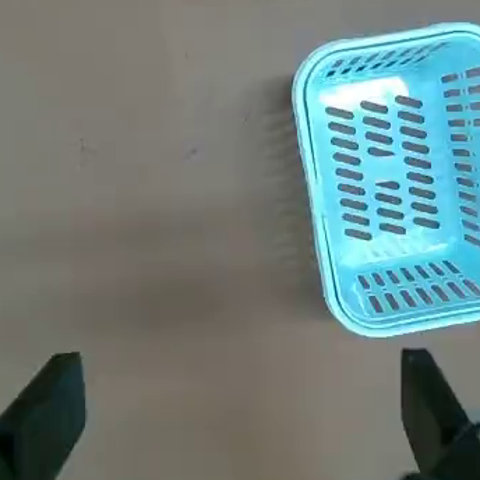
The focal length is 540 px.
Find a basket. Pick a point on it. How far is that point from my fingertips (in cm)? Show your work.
Where the fingertips would meet: pixel (247, 355), depth ≈ 15.6 cm
Basket: pixel (303, 150), depth ≈ 48.6 cm
Forward = object depth - fingertip depth = 48.6 - 15.6 = 33.0 cm
Right of the fingertips ≈ 3.3 cm
Down from the fingertips ≈ -6.9 cm
Distance = √(forward² + right² + down²) = √(33.0² + 3.3² + (-6.9)²) = 33.9 cm
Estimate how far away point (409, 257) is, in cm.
64.0
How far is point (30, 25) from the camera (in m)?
0.62
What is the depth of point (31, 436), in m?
0.11
